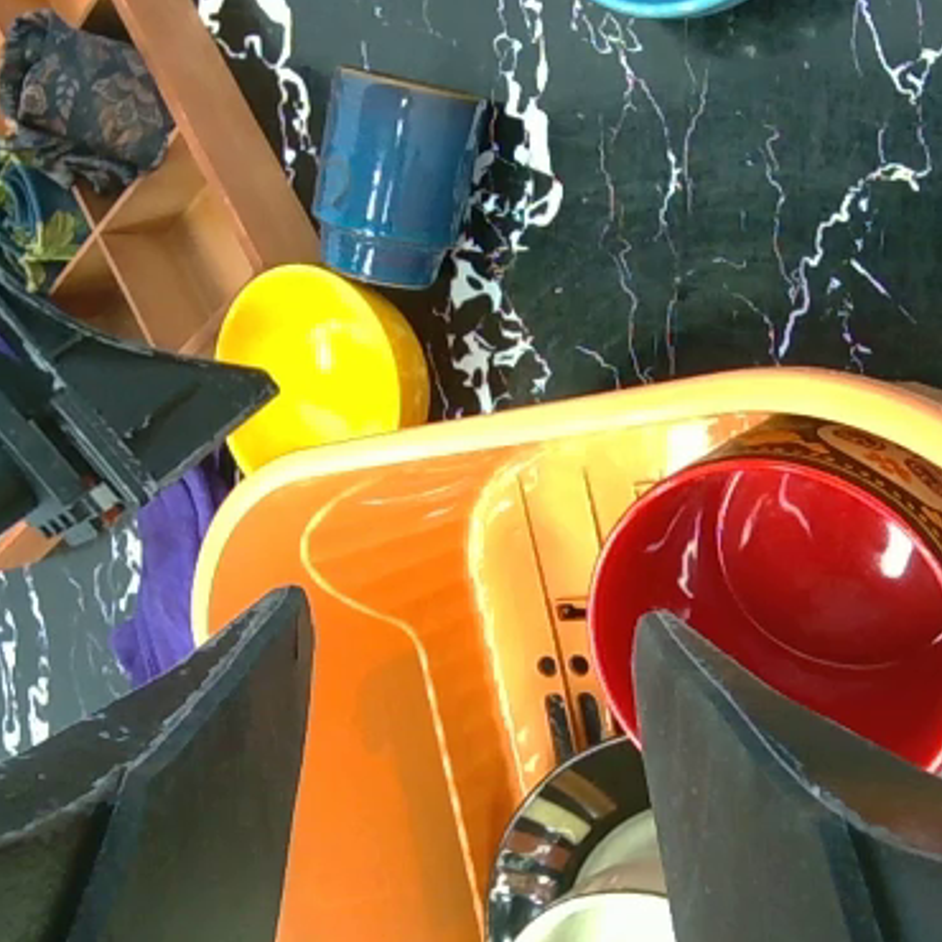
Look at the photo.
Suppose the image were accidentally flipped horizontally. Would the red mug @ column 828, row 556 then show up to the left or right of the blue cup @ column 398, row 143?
left
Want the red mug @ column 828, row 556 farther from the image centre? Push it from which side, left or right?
left
